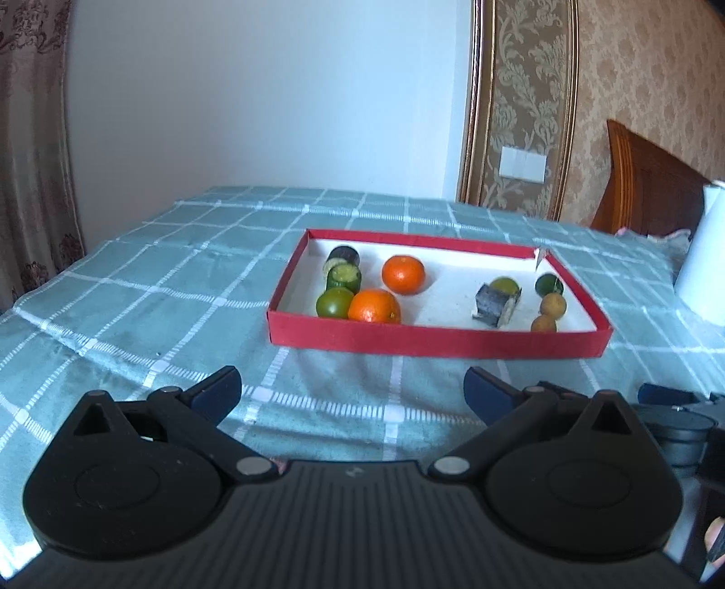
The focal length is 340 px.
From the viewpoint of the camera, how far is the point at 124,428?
6.4 centimetres

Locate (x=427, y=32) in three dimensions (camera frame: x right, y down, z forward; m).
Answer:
(0.213, -0.725, 0.750)

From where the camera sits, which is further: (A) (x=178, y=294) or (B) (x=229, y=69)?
(B) (x=229, y=69)

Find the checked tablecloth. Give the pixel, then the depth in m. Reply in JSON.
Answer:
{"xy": [136, 290], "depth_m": 0.324}

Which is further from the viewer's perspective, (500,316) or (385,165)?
(385,165)

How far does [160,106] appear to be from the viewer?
76.4cm

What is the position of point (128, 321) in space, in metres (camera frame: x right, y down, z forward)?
(-0.217, 0.034, 0.274)

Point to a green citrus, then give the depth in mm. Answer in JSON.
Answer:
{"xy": [334, 303], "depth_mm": 273}

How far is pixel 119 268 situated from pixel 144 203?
671 mm

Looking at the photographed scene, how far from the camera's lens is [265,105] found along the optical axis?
81.9cm

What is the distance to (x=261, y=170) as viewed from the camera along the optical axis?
909mm

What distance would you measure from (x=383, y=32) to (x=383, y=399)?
0.943 meters

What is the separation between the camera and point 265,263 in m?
0.398

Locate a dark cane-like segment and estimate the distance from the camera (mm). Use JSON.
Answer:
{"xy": [345, 256], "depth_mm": 342}

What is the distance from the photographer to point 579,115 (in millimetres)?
864

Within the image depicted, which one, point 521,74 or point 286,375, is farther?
point 521,74

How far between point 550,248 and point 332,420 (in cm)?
50.0

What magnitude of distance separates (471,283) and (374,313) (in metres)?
0.175

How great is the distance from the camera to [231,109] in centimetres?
81.0

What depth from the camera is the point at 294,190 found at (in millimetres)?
719
